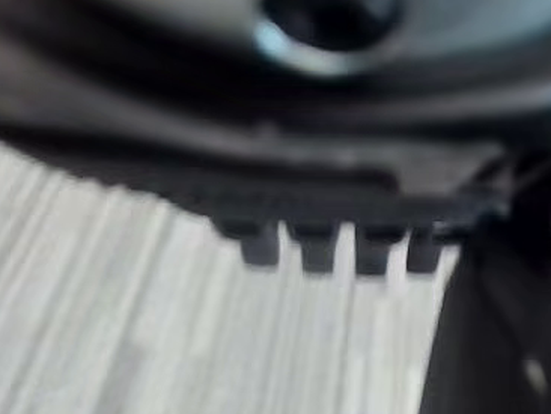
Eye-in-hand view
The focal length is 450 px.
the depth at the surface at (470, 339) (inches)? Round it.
2 inches
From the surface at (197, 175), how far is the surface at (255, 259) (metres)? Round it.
0.05 metres
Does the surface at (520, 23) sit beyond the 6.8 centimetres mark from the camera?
No
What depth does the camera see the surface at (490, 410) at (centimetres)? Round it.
5 centimetres
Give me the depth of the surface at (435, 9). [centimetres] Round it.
4 centimetres
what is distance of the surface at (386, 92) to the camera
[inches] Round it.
2 inches
